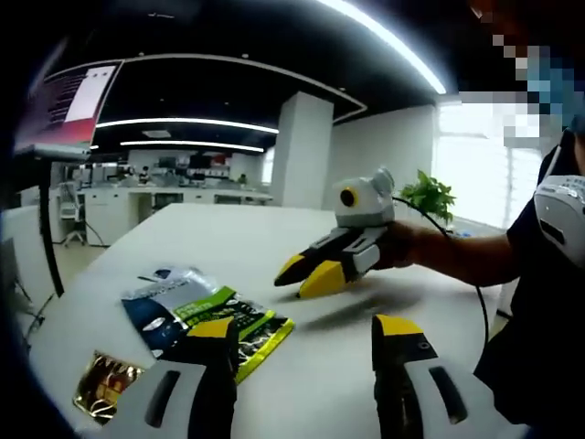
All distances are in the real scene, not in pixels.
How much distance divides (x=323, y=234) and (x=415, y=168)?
2.68 m

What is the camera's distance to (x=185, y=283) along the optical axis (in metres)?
0.19

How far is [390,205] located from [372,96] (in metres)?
3.52

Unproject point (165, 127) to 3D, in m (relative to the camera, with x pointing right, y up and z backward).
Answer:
(-3.731, 2.821, -3.806)

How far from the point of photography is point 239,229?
504 millimetres

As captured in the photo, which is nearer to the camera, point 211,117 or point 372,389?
point 372,389

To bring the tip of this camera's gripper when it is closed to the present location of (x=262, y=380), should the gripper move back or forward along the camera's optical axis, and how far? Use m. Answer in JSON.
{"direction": "back", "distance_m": 0.021}

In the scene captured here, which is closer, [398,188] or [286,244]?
[286,244]

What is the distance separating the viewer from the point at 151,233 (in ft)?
1.11

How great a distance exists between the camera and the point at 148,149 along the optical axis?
13.073 feet

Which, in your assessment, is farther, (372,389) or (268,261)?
(268,261)

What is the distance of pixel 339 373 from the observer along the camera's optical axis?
11.6 centimetres

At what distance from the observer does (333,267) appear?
0.18m

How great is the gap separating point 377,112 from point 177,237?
3845mm

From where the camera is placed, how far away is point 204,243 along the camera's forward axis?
342 millimetres

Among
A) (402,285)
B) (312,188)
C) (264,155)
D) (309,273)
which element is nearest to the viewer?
(309,273)

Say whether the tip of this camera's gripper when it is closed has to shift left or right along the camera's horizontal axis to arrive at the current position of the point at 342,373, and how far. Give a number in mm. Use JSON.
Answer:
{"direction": "right", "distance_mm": 33}

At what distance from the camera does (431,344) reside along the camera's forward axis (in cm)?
14.0

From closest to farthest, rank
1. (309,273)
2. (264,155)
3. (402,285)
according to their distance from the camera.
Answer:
(309,273) < (402,285) < (264,155)

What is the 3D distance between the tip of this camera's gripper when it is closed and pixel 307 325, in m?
0.06

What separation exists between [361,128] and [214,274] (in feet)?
13.21

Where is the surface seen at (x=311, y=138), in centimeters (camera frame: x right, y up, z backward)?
(15.6, 151.6, -296.2)

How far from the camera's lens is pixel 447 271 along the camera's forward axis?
0.23m

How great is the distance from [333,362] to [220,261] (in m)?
0.22

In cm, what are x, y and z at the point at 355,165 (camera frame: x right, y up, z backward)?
(104.5, 126.2, -357.4)

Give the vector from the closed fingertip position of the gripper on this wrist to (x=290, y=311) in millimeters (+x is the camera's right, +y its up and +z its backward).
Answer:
(-10, -34, -66)

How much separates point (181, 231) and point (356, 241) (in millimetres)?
383
